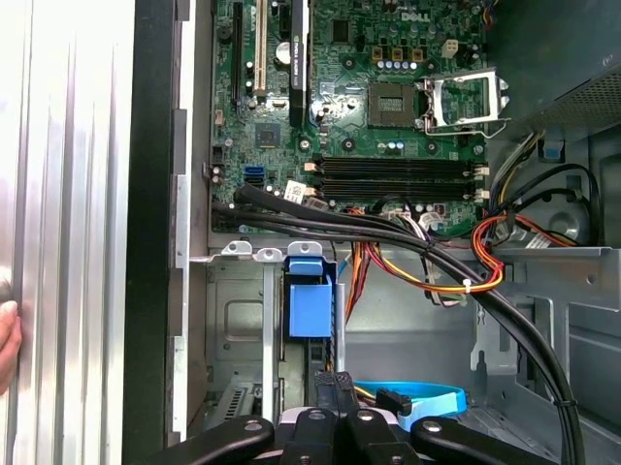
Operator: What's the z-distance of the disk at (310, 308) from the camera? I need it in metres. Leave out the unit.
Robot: 0.191
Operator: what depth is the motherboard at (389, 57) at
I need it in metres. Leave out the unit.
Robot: 0.345
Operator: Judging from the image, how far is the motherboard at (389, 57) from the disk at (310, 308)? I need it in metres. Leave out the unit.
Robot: 0.261
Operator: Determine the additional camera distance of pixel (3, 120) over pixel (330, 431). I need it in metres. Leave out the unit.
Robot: 0.236
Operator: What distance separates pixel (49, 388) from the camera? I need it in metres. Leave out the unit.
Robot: 0.334
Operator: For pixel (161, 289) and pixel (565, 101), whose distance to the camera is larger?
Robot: pixel (565, 101)
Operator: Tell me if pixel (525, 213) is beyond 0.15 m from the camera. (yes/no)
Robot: Yes.
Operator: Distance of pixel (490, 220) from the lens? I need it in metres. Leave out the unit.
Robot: 0.312
